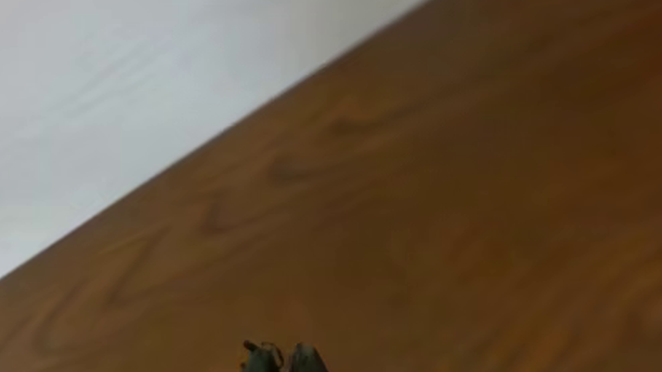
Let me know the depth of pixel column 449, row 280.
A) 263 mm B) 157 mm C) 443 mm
C)
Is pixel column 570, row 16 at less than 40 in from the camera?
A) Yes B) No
A)
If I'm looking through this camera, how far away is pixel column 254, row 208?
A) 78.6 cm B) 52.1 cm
B)
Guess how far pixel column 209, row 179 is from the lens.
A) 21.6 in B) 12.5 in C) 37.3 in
A)
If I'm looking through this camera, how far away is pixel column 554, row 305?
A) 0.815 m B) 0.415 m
B)
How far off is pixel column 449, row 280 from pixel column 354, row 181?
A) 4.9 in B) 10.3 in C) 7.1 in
A)
